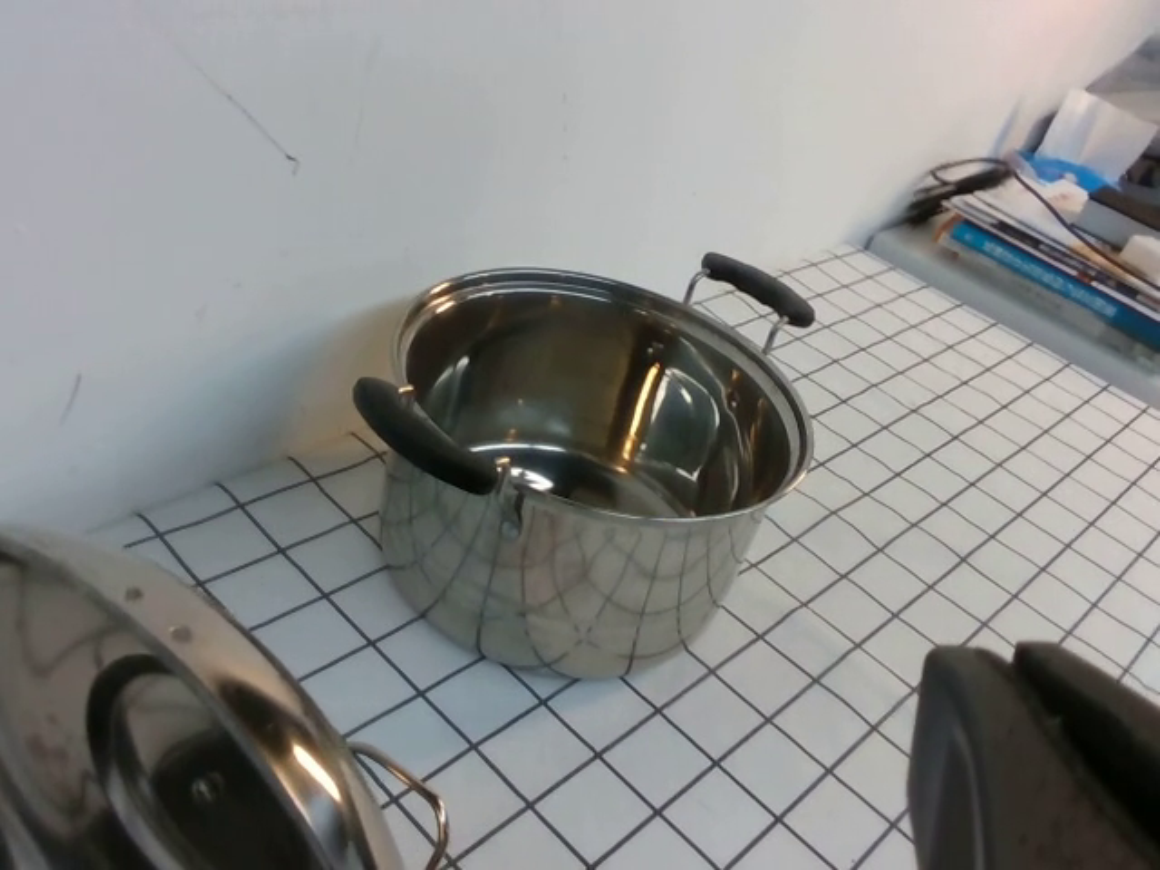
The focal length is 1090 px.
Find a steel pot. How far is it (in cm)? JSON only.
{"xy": [593, 443], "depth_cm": 69.0}
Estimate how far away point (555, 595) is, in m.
0.507
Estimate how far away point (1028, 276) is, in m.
1.107
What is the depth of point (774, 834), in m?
0.535
